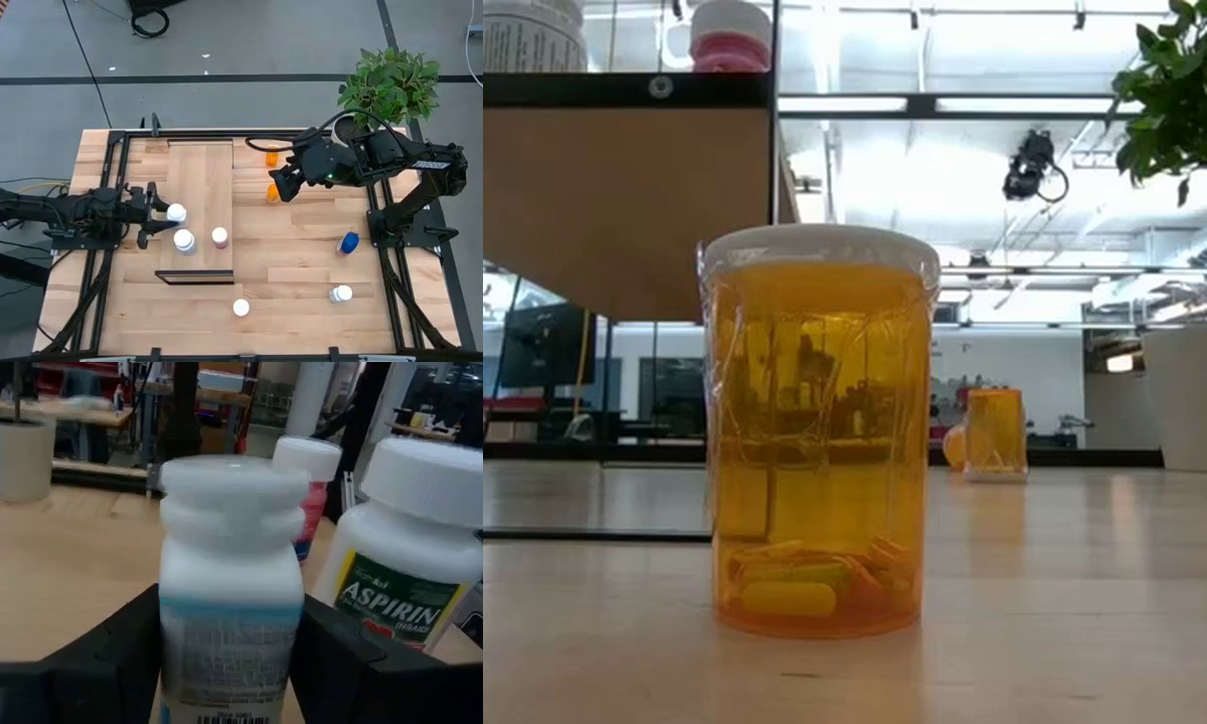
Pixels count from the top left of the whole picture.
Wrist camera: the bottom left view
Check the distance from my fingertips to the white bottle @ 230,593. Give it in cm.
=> 3.6 cm
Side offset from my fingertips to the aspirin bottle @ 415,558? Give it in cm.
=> Right 6.2 cm
